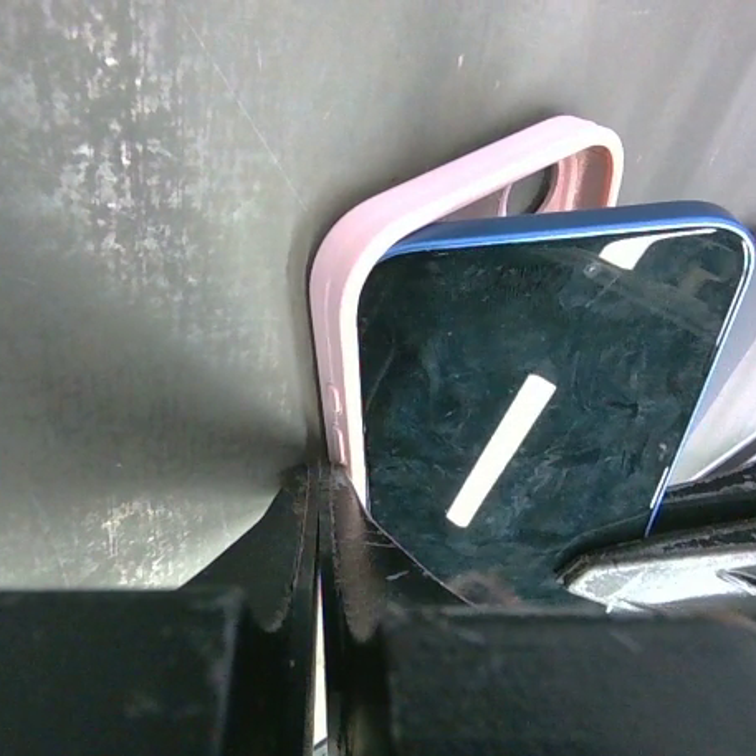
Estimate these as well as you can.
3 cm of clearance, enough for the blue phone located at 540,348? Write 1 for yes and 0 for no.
0
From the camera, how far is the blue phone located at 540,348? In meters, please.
The camera is 0.127 m from the blue phone located at 540,348.
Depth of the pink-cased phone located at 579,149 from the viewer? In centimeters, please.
Estimated at 13.2 cm.
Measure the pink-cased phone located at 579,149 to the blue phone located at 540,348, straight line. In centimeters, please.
It's about 4.3 cm.
